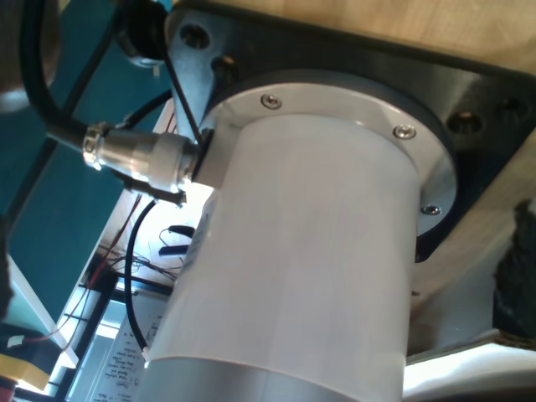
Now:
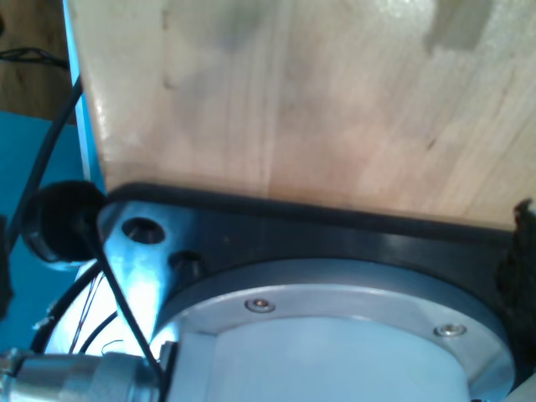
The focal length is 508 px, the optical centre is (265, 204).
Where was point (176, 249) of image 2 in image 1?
[216, 54]
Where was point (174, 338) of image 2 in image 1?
[212, 126]
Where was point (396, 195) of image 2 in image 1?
[372, 19]
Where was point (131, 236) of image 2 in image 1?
[185, 41]
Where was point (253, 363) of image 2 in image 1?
[261, 134]
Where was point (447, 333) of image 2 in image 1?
[402, 135]
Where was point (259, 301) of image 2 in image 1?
[270, 97]
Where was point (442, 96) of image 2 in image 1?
out of view
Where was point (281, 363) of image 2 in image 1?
[279, 134]
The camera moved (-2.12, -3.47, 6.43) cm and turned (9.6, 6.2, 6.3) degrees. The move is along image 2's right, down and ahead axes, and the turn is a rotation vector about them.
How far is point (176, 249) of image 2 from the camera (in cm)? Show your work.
Same point in image 1: (216, 54)
Lens distortion: small
With the camera's turn undone = (216, 54) rotated by (-9.6, -6.2, -6.3) degrees = (151, 150)
Parallax in y = 150 - 249 = -99 px
Pixels from centre = 150 - 204 = -54 px
Depth = (focal length · move down - pixels from centre · move ahead) / parallax = (508 · (-3.47) - (-54) · 6.43) / (-99) = (-1762.76 - (-347.22)) / (-99) = -1415.54 / (-99) = 14.3 cm
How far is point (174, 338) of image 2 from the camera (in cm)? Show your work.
Same point in image 1: (212, 126)
Lens distortion: small
With the camera's turn undone = (212, 126) rotated by (-9.6, -6.2, -6.3) degrees = (153, 220)
Parallax in y = 220 - 338 = -118 px
Pixels from centre = 220 - 204 = 16 px
Depth = (focal length · move down - pixels from centre · move ahead) / parallax = (508 · (-3.47) - 16 · 6.43) / (-118) = (-1762.76 - 102.88) / (-118) = -1865.64 / (-118) = 15.8 cm
